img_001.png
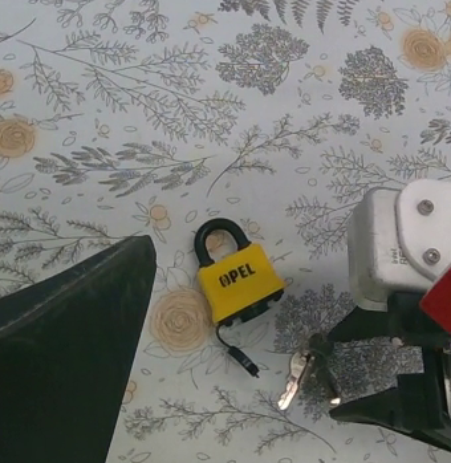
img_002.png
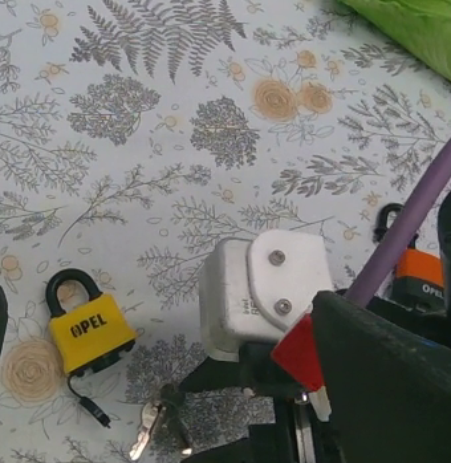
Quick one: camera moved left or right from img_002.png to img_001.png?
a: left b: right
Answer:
a
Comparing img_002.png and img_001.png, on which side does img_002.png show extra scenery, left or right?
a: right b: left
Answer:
a
